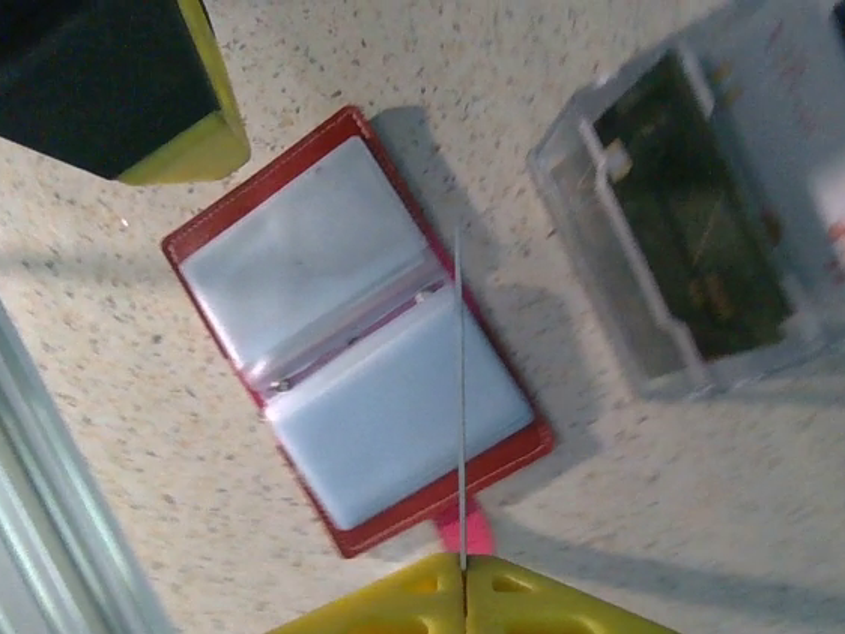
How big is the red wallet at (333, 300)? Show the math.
Actual span ≈ 15.7 cm
Edges: (258, 173), (453, 504)
Span in the image = √((453 - 258)² + (504 - 173)²) = 384 px
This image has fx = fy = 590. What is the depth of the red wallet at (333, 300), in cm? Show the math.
Distance = focal length × actual span / span in the image = 590 × 15.7 / 384 = 24.1 cm
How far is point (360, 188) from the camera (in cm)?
23.1
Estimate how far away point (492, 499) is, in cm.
24.2
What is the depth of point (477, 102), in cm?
22.8
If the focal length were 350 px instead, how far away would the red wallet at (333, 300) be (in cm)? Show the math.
Distance = focal length × actual span / span in the image = 350 × 15.7 / 384 = 14.3 cm
